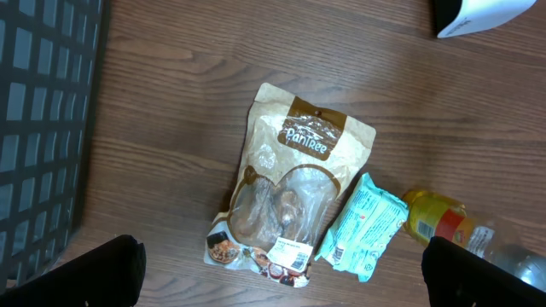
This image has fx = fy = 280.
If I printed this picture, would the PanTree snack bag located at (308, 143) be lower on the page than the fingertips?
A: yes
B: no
B: no
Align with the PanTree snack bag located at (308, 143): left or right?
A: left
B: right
B: right
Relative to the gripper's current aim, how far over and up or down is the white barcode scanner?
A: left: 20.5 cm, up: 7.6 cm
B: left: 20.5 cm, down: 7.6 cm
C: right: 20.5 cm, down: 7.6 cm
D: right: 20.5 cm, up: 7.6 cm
D: right: 20.5 cm, up: 7.6 cm
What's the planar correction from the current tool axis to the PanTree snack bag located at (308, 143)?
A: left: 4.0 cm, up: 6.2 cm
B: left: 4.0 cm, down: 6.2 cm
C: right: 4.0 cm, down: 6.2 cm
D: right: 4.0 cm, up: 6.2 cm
C: right: 4.0 cm, down: 6.2 cm
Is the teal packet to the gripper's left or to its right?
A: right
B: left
A: right
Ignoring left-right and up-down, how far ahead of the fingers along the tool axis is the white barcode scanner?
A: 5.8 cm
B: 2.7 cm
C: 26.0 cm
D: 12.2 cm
C: 26.0 cm
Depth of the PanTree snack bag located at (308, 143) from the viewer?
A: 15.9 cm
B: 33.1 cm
B: 33.1 cm
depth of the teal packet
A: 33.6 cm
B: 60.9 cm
A: 33.6 cm
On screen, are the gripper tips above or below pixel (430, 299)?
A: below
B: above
B: above
